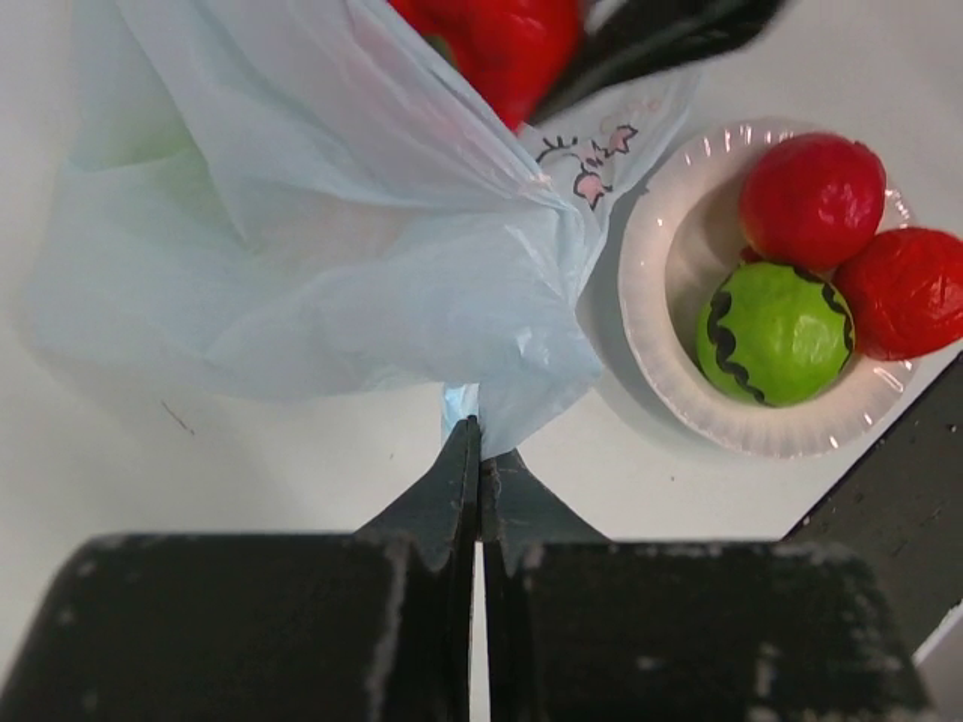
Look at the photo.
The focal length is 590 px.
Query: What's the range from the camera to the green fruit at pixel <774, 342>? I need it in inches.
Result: 12.0 inches from the camera.
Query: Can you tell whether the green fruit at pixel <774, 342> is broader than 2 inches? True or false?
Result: True.
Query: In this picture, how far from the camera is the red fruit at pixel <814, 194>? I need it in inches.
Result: Close to 12.3 inches.
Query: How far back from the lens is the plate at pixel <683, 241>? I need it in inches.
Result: Maybe 14.5 inches.
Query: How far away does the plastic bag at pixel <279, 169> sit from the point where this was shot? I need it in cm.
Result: 19.7 centimetres.
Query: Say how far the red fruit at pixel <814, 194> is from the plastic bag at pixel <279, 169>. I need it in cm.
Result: Looks like 27.2 centimetres.
